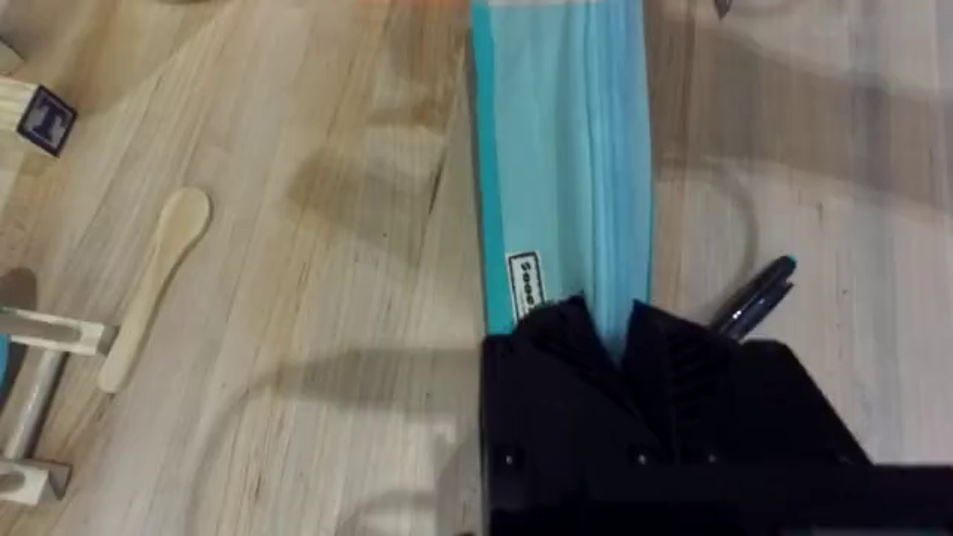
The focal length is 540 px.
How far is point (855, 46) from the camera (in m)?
0.325
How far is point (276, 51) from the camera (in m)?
0.321
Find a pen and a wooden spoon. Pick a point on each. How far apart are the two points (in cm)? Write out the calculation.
Pen: pixel (760, 297), depth ≈ 27.6 cm
Wooden spoon: pixel (186, 210), depth ≈ 29.0 cm
Offset in the image plane ≈ 30.2 cm
Depth offset = 29.0 - 27.6 = 1.4 cm
Distance = √(offset in the image plane² + depth offset²) = √(30.2² + 1.4²) = 30.2 cm
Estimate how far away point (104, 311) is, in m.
0.280
